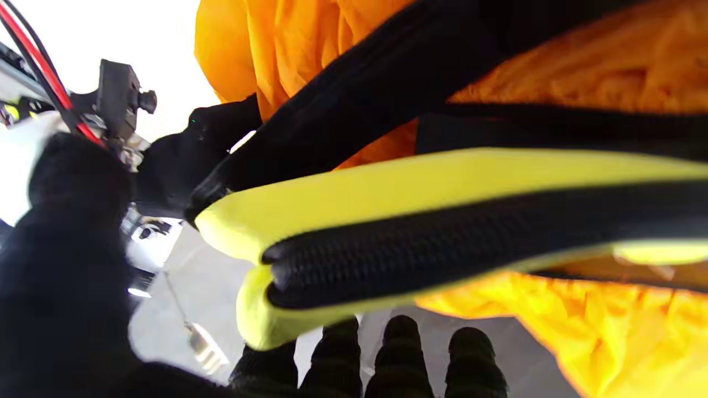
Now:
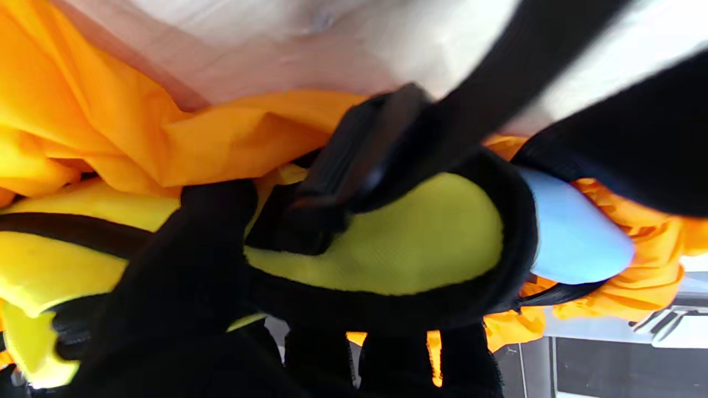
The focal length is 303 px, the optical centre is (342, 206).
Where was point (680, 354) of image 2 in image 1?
out of view
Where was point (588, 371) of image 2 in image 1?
out of view
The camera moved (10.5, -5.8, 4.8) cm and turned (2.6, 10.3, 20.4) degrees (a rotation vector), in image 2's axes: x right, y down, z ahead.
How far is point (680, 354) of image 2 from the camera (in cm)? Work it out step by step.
In image 1: out of view, so can't triangulate
Estimated depth: about 31.2 cm
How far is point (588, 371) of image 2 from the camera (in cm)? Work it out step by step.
In image 1: out of view, so can't triangulate
Estimated depth: about 34.5 cm
